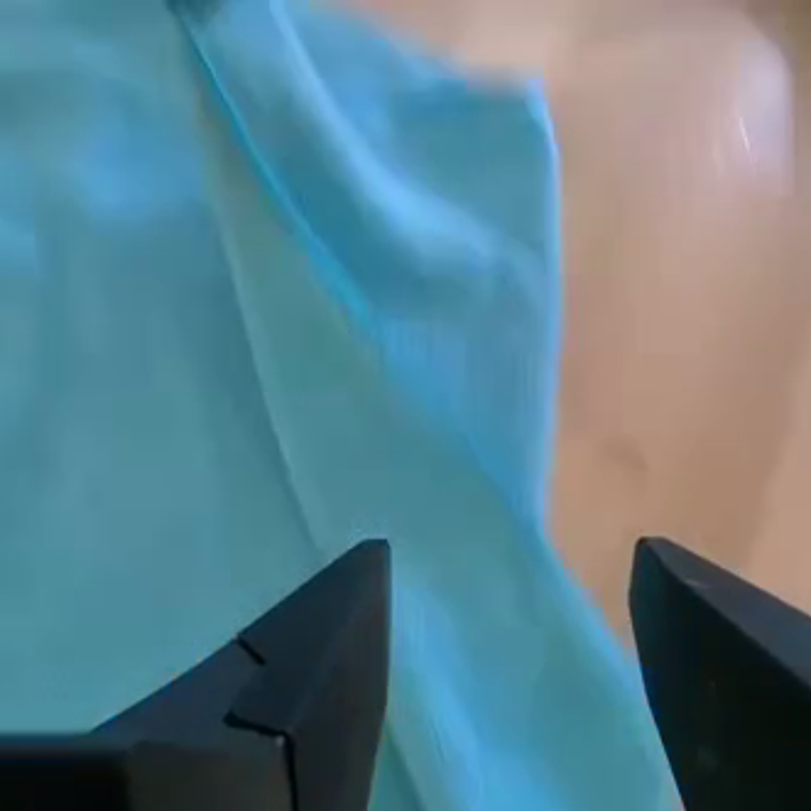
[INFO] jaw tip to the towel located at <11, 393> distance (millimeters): 177
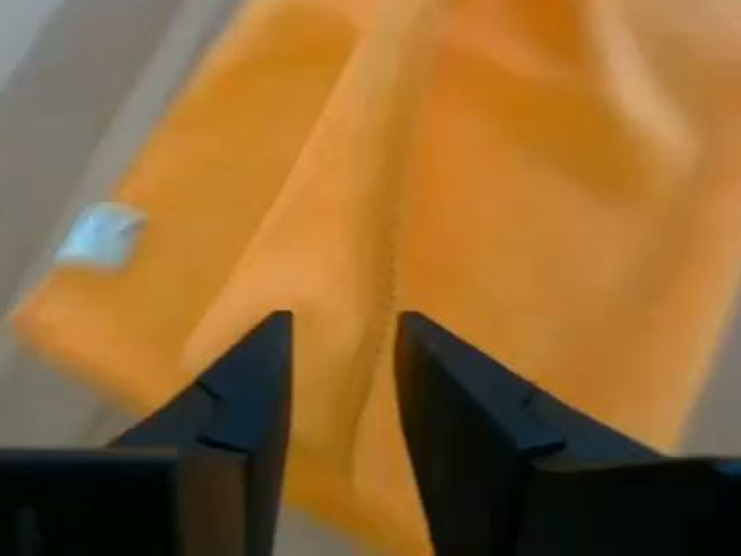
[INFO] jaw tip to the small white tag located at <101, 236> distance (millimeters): 110
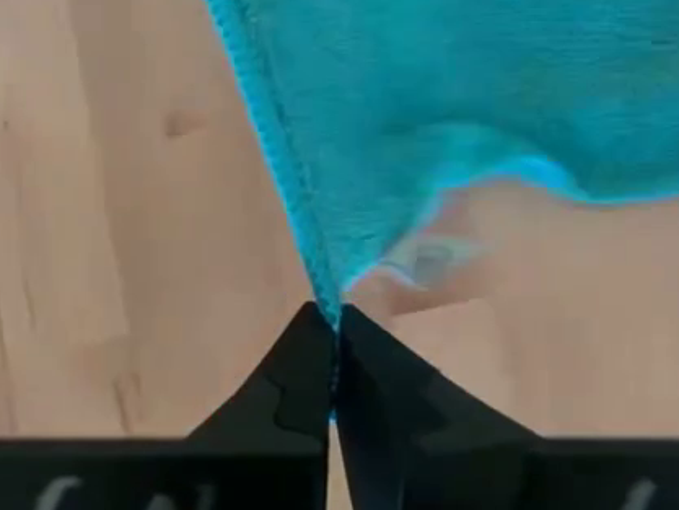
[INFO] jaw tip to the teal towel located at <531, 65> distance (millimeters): 162
